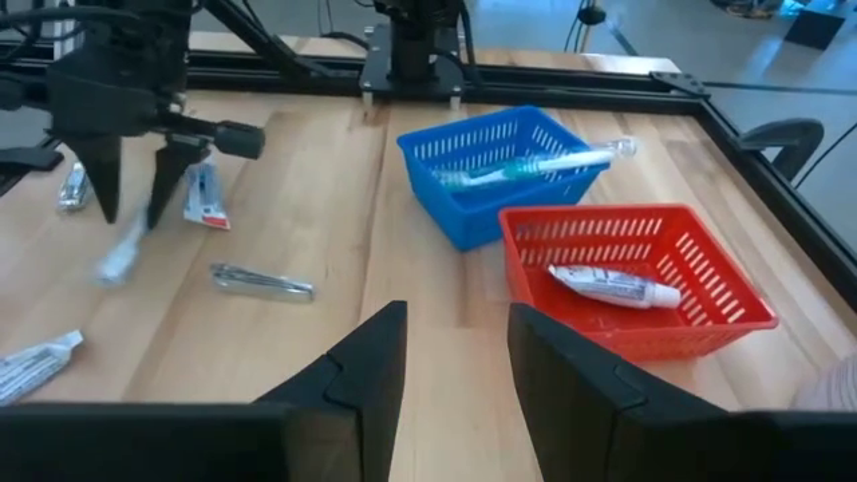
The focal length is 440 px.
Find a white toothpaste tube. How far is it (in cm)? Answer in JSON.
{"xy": [620, 288], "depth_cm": 31.7}
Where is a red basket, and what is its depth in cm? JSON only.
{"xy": [650, 241], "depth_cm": 34.9}
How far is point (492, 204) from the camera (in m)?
0.325
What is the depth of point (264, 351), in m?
0.295
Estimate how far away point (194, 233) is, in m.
0.365
